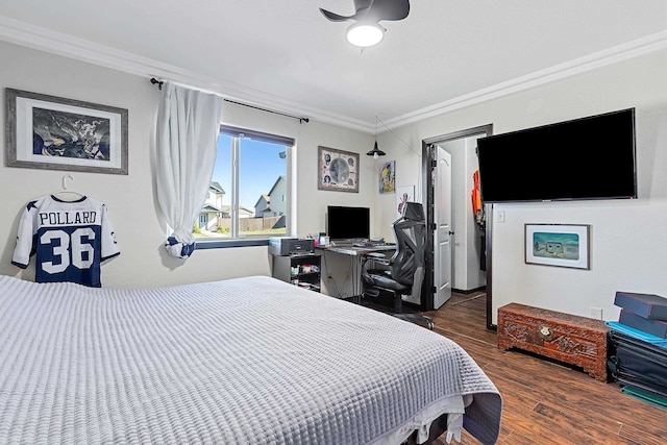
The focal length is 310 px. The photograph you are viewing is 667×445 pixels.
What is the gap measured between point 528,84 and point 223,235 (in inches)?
138

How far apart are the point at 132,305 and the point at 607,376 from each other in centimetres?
327

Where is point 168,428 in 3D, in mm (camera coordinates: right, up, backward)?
(-395, -494, -734)

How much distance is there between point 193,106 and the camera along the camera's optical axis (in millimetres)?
2977

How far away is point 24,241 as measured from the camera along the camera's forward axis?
88.4 inches

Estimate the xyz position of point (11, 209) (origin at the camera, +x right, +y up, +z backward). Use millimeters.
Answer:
(-2373, 92, -2264)

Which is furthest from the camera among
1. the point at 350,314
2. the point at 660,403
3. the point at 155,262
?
the point at 155,262

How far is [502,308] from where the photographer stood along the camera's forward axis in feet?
9.40

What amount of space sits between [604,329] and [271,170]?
3501mm

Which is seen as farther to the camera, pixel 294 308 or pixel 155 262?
pixel 155 262

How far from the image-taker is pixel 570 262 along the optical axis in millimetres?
2797

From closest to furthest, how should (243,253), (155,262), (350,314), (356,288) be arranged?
(350,314) → (155,262) → (243,253) → (356,288)

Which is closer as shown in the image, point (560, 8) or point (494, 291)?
point (560, 8)

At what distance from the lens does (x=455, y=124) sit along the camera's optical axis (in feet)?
12.1

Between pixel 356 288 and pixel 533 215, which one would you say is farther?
pixel 356 288

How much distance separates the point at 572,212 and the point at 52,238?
4.35m

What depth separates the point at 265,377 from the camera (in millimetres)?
982

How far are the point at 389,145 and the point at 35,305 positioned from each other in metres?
4.08

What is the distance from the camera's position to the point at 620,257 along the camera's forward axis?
2518 mm

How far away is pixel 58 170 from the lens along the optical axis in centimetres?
242

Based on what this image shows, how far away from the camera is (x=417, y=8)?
2043mm

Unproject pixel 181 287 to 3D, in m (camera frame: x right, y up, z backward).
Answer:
(-1.12, -0.48, -2.26)

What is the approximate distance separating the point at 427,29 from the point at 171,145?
2395 mm
